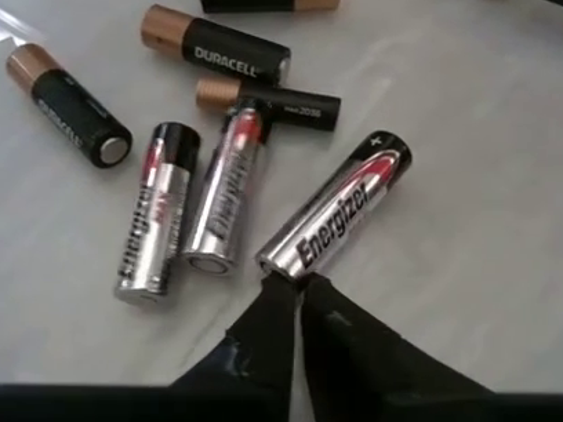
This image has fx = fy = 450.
Prompt: Depth reading at the spot at pixel [14, 319]? A rough figure will do.
Response: approx. 10 centimetres

Prompt: Which object lies further away from the lens, the spot at pixel [290, 202] or the spot at pixel [300, 322]?
Response: the spot at pixel [290, 202]

Prompt: Please give distance of the spot at pixel [273, 379] from the spot at pixel [290, 202]. A rough figure will do.
Response: approx. 7 centimetres

Prompt: Say how far the spot at pixel [378, 379] is from the spot at pixel [14, 319]. A rough figure will do.
Response: approx. 9 centimetres

Prompt: Give the depth of the spot at pixel [378, 379] relative to the camera. A rough figure will do.
Response: approx. 6 centimetres

